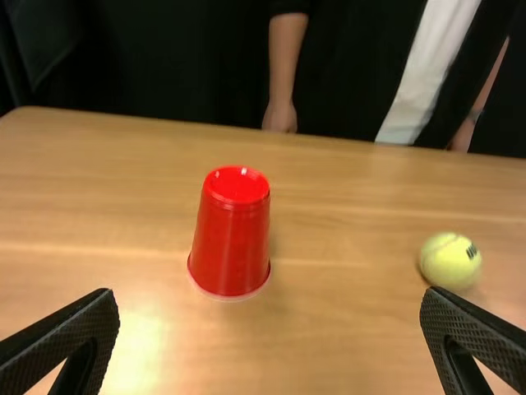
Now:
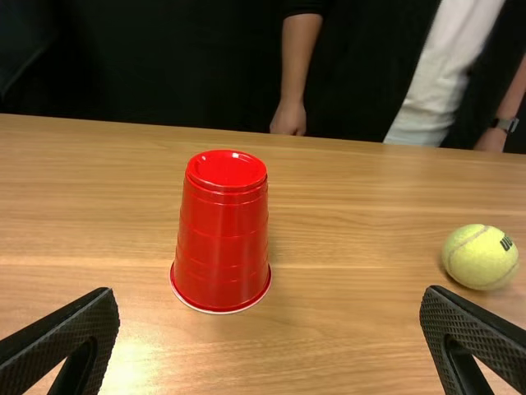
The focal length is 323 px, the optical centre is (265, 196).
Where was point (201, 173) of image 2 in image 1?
[215, 187]
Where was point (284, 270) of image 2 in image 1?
[282, 264]
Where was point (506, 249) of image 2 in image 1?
[471, 257]
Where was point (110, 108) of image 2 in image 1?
[129, 102]
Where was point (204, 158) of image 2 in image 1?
[218, 174]
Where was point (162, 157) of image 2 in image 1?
[177, 155]
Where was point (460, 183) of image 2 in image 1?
[450, 187]
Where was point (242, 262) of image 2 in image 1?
[247, 260]
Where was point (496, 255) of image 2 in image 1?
[462, 261]
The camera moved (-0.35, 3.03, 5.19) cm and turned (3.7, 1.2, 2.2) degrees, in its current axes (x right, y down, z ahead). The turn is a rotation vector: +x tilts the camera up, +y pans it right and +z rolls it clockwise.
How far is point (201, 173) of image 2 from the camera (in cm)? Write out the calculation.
In image 1: (215, 187)
Lens distortion: small
Corrected for the turn = (215, 187) rotated by (-3.7, -1.2, -2.2) degrees = (208, 210)
Shift in y = 210 − 173 = 37 px
Pixels from centre = 210 − 196 = 14 px
Depth = (focal length × move down − pixels from centre × move ahead) ÷ shift = (323 × 3.03 − 14 × 5.19) ÷ 37 = (978.69 − 72.66) ÷ 37 = 906.03 ÷ 37 = 24.5 cm
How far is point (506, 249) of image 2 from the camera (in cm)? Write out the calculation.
In image 1: (471, 257)
Lens distortion: small
Corrected for the turn = (471, 257) rotated by (-3.7, -1.2, -2.2) degrees = (467, 270)
Shift in x = 467 − 506 = -39 px
Pixels from centre = 467 − 265 = 202 px
Depth = (focal length × move right − pixels from centre × move ahead) ÷ shift = (323 × (-0.35) − 202 × 5.19) ÷ (-39) = (-113.05 − 1048.38) ÷ (-39) = -1161.43 ÷ (-39) = 29.8 cm
